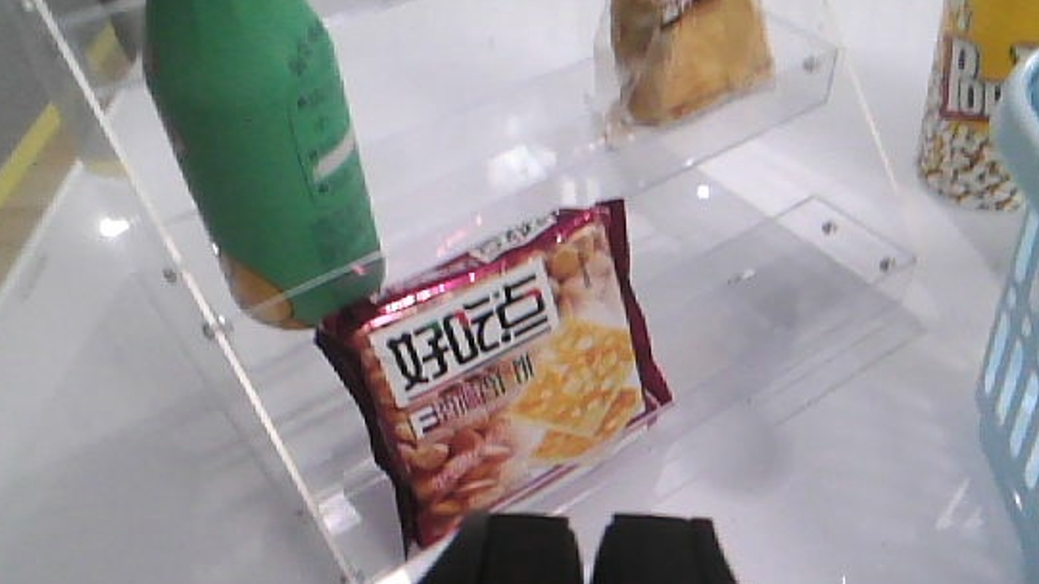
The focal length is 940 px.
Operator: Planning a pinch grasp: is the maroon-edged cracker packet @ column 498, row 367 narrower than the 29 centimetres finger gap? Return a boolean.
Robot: true
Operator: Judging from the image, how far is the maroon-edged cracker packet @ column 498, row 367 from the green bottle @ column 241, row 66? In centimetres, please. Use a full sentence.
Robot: A string stretched from the maroon-edged cracker packet @ column 498, row 367 to the green bottle @ column 241, row 66 would measure 15.1 centimetres.
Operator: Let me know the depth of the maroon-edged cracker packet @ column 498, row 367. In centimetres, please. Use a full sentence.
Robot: The camera's distance to the maroon-edged cracker packet @ column 498, row 367 comes out to 39.6 centimetres.
